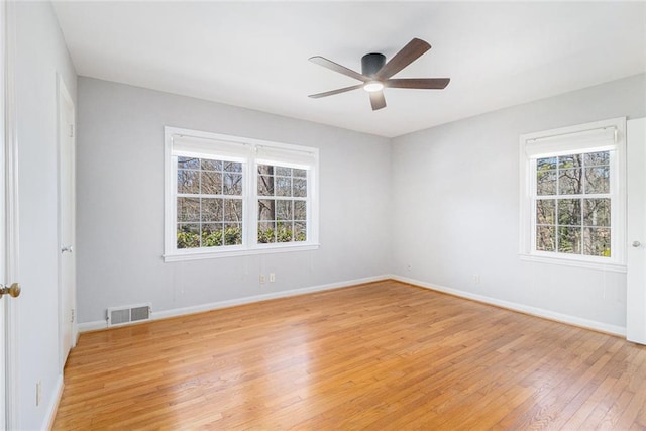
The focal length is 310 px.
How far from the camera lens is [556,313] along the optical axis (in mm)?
3775

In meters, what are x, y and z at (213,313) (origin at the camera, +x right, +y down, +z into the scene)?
(-1.38, 1.23, 3.91)

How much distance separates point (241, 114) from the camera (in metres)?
4.30

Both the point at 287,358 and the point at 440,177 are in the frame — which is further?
the point at 440,177

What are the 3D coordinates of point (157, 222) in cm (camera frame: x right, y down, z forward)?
(-198, 8, 372)

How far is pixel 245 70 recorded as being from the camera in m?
3.19

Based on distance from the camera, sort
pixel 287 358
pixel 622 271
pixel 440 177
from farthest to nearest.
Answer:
pixel 440 177, pixel 622 271, pixel 287 358

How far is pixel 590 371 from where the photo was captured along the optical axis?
2539 mm

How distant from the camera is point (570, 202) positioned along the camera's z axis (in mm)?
3773

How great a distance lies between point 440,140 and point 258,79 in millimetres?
3145

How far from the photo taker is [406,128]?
5.34 m

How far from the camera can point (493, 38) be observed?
260 cm

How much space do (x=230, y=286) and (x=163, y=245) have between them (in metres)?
1.01

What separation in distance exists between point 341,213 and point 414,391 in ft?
11.0

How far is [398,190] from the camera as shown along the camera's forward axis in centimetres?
587

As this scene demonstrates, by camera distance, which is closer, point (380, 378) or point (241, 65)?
point (380, 378)

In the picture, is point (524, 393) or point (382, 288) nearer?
point (524, 393)

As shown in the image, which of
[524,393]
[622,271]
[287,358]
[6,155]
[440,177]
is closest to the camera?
[6,155]

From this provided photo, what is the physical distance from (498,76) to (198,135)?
139 inches

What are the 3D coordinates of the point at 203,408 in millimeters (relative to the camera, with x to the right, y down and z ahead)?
(-789, 1272, 2049)

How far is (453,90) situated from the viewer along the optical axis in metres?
3.67

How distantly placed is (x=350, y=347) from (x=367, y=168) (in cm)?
350

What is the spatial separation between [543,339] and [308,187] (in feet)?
11.7
